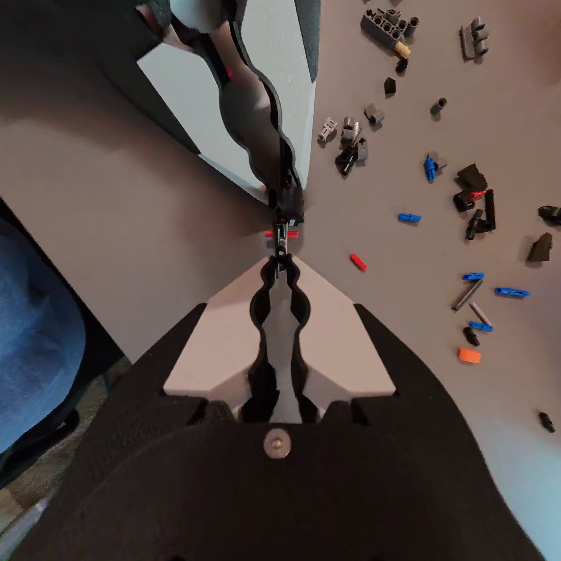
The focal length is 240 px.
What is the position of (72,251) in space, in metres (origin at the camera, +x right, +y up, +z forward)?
(-0.153, 0.021, 0.173)

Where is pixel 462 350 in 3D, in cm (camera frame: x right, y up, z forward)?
(14.5, -5.5, 18.7)

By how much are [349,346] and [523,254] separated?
21.3cm

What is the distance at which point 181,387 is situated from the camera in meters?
0.06

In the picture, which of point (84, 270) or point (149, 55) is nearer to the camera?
point (149, 55)

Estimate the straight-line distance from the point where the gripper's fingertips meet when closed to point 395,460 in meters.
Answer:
0.12

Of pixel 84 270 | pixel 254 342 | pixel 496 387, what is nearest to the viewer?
pixel 254 342

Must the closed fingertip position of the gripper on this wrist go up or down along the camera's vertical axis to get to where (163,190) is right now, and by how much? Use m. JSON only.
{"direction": "up", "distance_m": 0.052}

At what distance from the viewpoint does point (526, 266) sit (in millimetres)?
191

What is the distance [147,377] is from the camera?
0.07 meters

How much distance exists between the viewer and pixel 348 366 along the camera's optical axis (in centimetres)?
7.0

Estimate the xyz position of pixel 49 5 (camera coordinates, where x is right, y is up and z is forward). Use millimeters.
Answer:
(-161, 191, 164)

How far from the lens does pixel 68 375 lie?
0.28 m

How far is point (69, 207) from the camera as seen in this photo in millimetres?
171

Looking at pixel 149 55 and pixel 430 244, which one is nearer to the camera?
pixel 149 55

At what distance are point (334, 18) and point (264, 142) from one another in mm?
104

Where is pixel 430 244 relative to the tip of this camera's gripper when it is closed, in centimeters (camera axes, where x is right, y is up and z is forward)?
(11.9, 1.4, 3.4)

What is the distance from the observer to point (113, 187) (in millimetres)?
173

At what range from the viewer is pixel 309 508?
0.135ft

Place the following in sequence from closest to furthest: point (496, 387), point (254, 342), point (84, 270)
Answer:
point (254, 342)
point (84, 270)
point (496, 387)

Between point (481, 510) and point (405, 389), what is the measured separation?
2.4cm

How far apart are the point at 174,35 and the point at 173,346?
12.8cm

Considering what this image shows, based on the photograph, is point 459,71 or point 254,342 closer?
point 254,342

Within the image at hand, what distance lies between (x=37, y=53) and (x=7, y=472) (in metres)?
0.73

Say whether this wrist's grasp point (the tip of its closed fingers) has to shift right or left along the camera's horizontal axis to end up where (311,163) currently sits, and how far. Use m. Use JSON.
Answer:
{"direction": "right", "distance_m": 0.023}

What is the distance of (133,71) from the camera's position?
3.80 inches

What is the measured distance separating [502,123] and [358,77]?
0.390 feet
